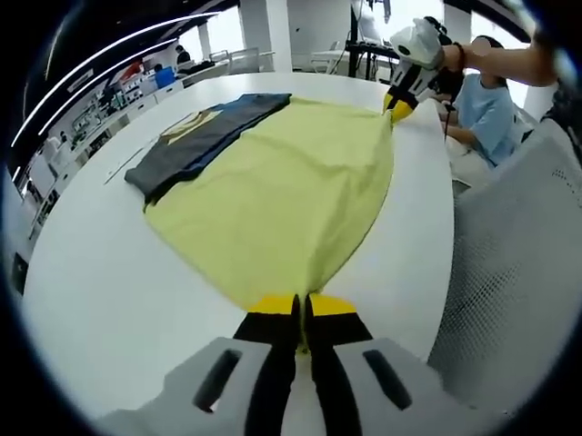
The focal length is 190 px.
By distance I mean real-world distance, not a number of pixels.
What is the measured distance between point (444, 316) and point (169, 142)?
45.9cm

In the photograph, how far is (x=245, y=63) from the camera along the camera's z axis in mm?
2043

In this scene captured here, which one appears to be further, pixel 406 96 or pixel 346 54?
pixel 346 54

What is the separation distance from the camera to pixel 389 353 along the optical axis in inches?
1.96

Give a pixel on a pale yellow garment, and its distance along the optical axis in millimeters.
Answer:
(291,195), 178 millimeters

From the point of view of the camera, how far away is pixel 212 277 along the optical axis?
0.13m

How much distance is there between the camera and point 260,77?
1.927ft

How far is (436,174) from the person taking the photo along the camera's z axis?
19.1cm

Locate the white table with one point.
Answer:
(100, 291)

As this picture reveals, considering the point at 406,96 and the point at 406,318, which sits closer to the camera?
the point at 406,318

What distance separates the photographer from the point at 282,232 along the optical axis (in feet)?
0.50

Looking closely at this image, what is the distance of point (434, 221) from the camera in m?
0.15

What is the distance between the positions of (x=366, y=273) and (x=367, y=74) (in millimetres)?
1890

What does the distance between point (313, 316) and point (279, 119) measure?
294mm

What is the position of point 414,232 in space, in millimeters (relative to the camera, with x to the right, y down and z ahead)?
(100, 16, 146)

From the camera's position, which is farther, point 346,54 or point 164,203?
point 346,54

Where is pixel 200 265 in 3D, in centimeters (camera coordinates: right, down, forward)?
(-8.0, 4.3, 13.7)

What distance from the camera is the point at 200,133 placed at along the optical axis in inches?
11.21

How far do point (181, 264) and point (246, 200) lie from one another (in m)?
0.09
